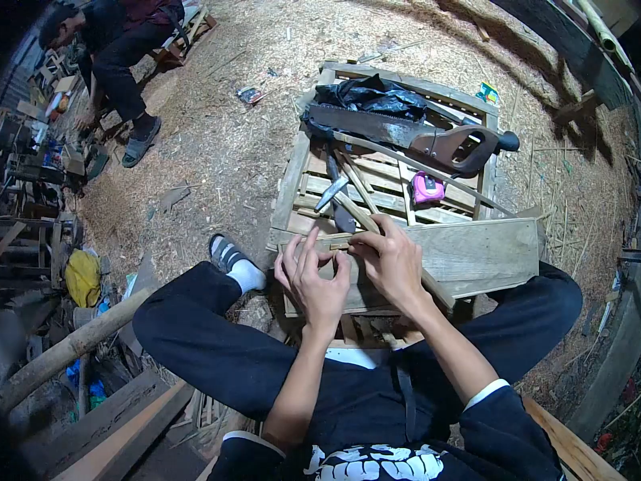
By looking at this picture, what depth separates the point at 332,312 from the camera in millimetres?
351

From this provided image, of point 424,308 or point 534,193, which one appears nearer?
point 424,308

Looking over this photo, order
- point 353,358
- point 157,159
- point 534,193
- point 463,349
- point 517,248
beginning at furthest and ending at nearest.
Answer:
point 157,159
point 534,193
point 353,358
point 517,248
point 463,349

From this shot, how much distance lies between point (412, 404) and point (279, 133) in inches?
35.55

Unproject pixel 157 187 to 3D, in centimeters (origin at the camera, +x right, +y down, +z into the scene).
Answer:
(-70.4, -22.9, 88.0)

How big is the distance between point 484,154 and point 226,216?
819 mm

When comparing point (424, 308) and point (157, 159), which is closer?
point (424, 308)

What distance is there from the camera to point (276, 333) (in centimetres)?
78.0

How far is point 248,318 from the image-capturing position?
79.9cm

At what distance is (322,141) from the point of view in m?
0.44

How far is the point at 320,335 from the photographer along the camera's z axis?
350 millimetres

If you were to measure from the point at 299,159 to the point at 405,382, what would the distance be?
45.9 centimetres

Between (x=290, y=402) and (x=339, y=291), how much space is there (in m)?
0.20

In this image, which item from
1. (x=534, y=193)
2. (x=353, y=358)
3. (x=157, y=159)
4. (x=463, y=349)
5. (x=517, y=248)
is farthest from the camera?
(x=157, y=159)

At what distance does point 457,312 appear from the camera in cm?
75.8

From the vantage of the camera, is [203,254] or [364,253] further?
[203,254]

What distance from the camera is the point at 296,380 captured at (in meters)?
0.34

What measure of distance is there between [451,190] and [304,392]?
0.44 m

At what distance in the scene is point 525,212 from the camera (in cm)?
67.2

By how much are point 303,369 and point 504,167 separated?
37.82 inches

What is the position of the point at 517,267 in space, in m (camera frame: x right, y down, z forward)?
(0.369, 0.049, 0.354)

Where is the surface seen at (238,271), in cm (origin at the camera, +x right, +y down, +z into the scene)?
(-24.8, 9.0, 71.4)

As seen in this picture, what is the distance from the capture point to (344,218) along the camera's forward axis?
433 mm
